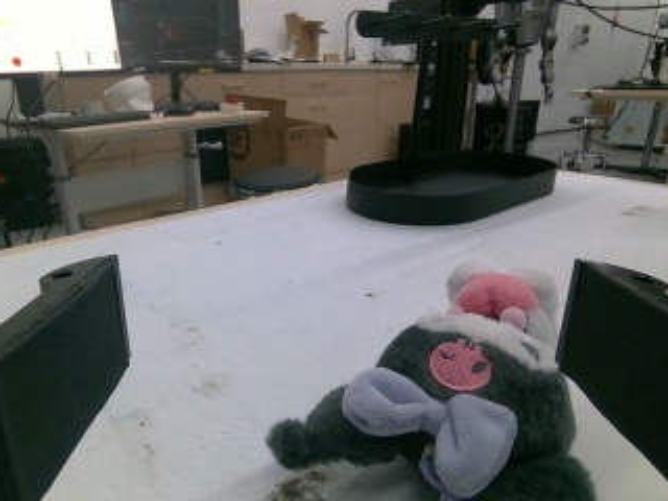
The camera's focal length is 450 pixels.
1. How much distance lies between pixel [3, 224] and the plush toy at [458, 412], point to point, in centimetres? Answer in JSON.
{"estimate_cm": 173.5}
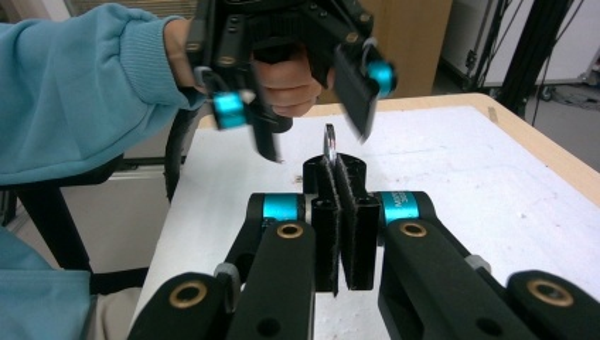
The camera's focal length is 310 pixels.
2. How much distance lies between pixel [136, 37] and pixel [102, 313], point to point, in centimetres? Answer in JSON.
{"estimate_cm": 35.2}
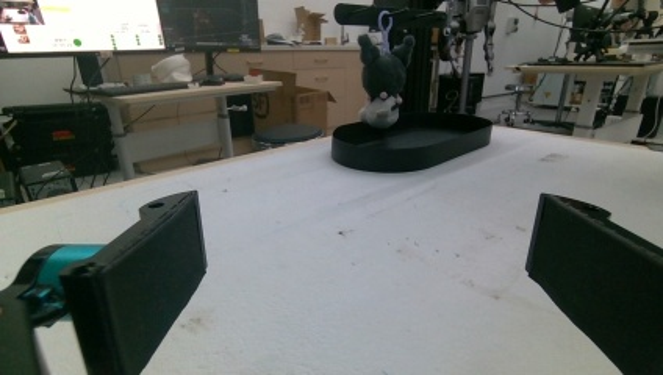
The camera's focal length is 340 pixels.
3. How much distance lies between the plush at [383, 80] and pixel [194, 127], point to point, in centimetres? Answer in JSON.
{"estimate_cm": 168.2}
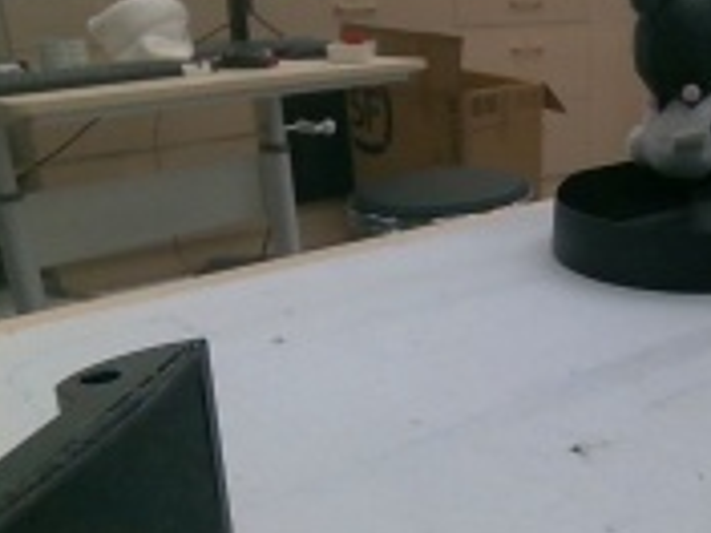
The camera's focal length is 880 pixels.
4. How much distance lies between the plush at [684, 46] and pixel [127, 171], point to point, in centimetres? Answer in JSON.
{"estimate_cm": 170.8}
